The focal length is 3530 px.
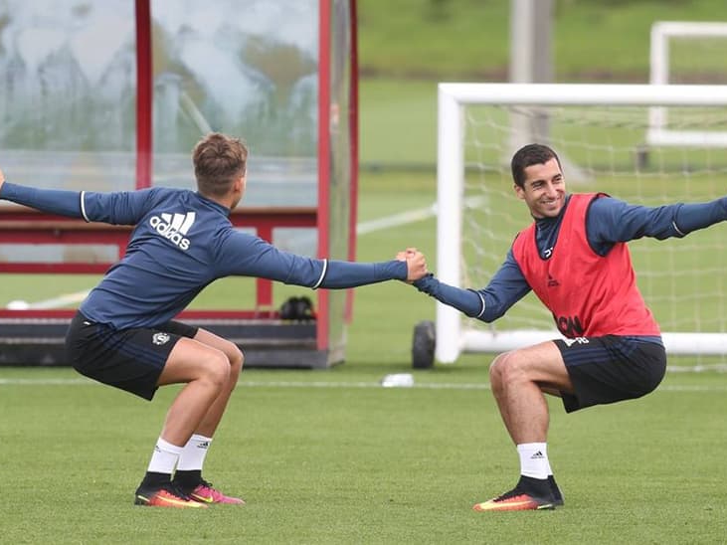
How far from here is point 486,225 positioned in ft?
128

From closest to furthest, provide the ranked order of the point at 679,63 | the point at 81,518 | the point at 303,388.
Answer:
the point at 81,518 < the point at 303,388 < the point at 679,63

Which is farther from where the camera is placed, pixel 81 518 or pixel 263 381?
pixel 263 381

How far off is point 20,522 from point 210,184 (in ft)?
5.46

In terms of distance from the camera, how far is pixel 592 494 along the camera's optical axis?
1492cm

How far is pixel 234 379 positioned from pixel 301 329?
9290 millimetres

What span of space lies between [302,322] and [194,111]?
271cm

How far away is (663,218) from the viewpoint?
13.7 meters

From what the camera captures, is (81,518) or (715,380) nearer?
(81,518)

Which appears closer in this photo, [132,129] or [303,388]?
[303,388]

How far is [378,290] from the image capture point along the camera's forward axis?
3456cm

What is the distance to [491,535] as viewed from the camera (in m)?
12.9

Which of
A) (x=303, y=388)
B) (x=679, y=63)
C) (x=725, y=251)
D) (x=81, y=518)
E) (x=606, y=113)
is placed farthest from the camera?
(x=679, y=63)

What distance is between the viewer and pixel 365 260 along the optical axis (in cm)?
3887

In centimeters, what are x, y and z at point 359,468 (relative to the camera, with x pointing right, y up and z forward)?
(-2, -90, 1628)

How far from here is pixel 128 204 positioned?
1440cm

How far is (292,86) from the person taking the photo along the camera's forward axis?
25688 millimetres

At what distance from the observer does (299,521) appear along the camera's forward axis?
1348 centimetres

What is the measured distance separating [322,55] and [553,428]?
186 inches

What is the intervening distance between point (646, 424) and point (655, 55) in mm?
43195

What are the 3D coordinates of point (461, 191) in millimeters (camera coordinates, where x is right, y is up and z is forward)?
(655, 539, 23515)

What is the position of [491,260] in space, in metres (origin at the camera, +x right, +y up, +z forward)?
(1.18, 0.11, 32.41)

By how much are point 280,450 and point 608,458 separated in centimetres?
164
